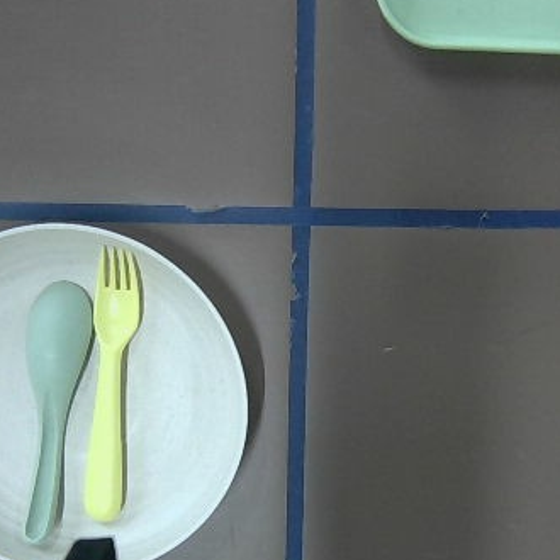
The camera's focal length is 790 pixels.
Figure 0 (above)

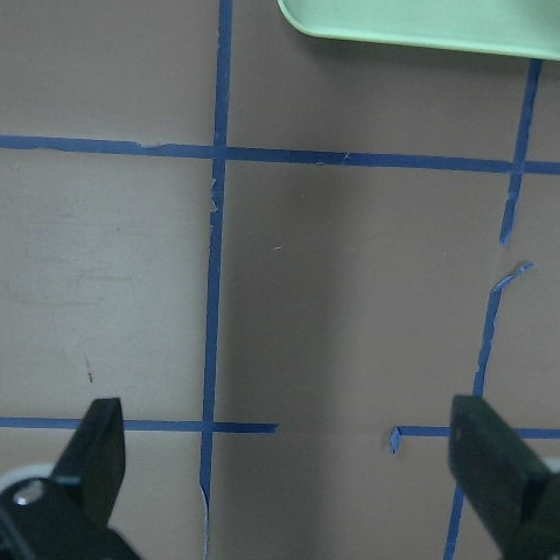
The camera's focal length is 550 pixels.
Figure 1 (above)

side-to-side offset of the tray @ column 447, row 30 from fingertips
Right 5.2 inches.
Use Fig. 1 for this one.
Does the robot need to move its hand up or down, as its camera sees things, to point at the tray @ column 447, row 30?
Up.
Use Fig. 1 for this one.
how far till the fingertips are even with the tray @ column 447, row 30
11.4 inches.
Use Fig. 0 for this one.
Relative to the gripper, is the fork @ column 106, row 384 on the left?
Yes.
